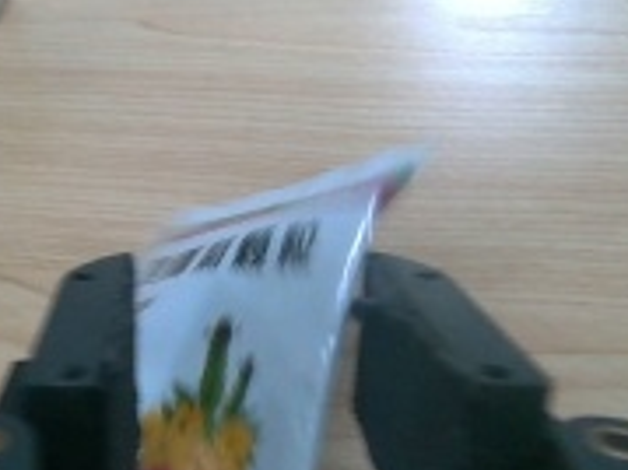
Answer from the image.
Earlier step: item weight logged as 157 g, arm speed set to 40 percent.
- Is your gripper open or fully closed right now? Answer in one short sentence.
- The gripper is partly open, with its two fingers apart on either side of an item.
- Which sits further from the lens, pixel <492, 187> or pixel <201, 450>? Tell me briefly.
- Probably pixel <492, 187>.
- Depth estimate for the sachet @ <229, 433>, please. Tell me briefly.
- About 9 centimetres from the camera.
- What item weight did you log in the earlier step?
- 157 g
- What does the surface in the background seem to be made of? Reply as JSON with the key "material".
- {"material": "wood or wood-effect laminate"}
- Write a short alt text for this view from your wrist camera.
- Printed white packet between dark gripper fingers
